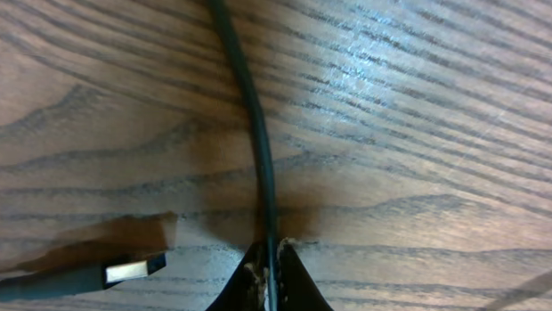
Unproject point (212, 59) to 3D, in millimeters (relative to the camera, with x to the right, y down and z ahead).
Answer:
(-17, -25, 76)

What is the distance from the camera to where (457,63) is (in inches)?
3.12

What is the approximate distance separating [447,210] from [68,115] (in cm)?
11.8

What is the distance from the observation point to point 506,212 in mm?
95

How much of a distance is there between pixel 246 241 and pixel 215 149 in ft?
0.11

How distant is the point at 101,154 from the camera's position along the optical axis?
83mm

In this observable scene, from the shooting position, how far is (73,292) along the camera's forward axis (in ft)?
0.28

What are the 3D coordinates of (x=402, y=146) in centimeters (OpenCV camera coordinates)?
(3.8, -0.3, 8.6)

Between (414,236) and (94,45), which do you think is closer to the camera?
(94,45)

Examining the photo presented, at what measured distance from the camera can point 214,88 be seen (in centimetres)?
7.8

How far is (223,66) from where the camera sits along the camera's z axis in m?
0.08

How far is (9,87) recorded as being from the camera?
76mm

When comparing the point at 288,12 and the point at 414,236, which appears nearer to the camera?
the point at 288,12

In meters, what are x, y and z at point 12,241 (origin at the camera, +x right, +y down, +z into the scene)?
(-0.084, 0.027, 0.091)

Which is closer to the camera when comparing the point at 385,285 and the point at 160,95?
the point at 160,95

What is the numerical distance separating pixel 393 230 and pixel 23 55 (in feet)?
0.39

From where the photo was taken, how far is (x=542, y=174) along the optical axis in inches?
3.59

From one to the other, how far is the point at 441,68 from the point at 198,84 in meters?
0.07

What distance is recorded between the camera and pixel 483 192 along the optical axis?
9.2 centimetres

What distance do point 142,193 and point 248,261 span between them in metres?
0.04
